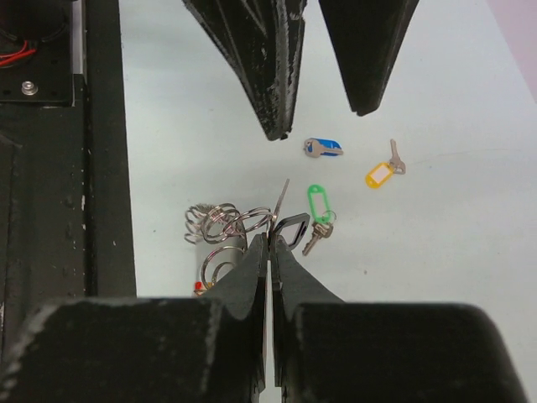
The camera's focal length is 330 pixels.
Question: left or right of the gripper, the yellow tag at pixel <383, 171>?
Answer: right

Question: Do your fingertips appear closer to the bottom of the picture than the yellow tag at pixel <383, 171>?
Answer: yes

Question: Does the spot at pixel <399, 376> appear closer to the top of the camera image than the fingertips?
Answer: no

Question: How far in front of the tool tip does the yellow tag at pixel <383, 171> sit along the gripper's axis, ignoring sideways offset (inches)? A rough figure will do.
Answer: 9 inches

